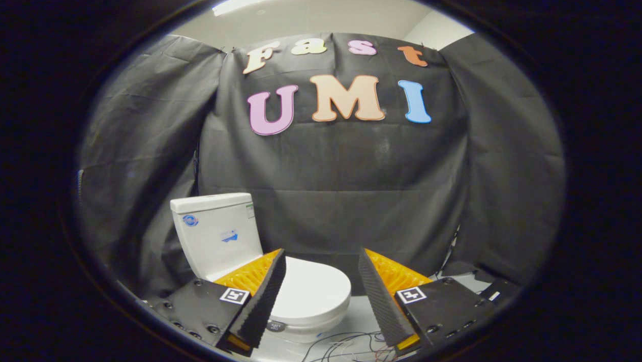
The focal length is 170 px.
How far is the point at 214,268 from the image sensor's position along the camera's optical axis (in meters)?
0.421

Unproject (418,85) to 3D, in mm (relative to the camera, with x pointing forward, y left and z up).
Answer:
(623, -503, 585)

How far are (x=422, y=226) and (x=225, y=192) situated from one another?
1.058 metres

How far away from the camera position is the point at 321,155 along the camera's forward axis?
733mm

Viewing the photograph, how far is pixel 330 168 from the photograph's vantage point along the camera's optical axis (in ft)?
2.422

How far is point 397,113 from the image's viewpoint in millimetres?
657

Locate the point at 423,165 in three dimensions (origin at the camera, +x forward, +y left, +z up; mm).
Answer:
(679, -480, 91)

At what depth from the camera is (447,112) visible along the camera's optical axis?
2.041 ft

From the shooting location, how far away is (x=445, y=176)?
0.668 metres

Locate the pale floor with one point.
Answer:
(361, 313)

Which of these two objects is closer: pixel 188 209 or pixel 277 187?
pixel 188 209

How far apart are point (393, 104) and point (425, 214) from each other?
62.7 centimetres

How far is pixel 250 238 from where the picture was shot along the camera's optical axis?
2.046 ft

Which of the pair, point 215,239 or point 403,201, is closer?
point 215,239

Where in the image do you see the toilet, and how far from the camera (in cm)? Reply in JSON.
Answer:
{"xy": [310, 288], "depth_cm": 35.4}

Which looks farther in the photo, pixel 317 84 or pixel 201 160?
pixel 201 160

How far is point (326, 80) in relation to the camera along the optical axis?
26.06 inches

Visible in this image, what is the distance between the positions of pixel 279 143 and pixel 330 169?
277mm

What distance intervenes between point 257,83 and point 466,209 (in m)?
1.392

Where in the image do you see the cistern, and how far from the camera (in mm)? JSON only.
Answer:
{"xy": [219, 235], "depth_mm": 478}
